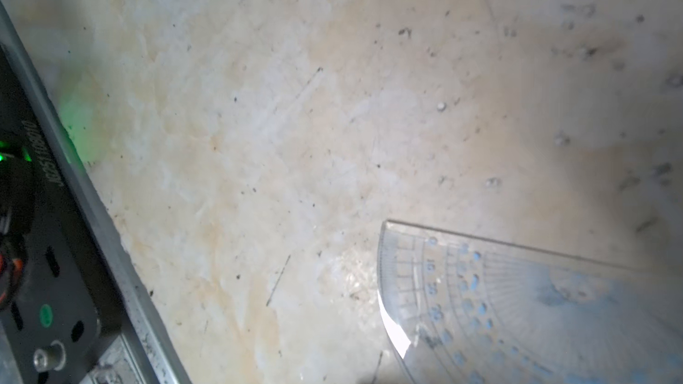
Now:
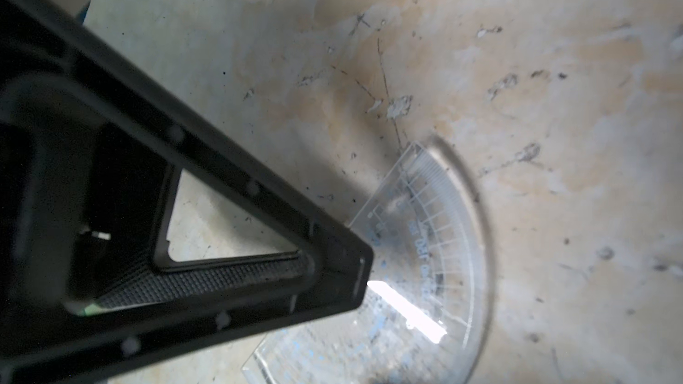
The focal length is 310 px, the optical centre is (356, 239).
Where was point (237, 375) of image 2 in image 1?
[364, 254]
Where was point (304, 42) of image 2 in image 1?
out of view
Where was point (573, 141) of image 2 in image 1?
out of view
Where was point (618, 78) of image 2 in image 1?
out of view
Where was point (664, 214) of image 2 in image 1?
out of view
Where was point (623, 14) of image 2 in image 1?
out of view
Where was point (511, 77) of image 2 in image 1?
out of view
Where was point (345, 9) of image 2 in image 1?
out of view
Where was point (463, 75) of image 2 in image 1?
out of view
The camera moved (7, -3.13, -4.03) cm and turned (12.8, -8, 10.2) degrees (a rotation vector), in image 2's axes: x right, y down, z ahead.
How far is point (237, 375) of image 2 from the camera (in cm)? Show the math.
Match in image 1: (364, 254)
Lens distortion: small, but non-square pixels can throw off triangulation
Depth by eye: about 13.3 cm
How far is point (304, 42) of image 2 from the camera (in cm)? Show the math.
Match in image 1: out of view, so can't triangulate
Depth by eye: about 13.7 cm
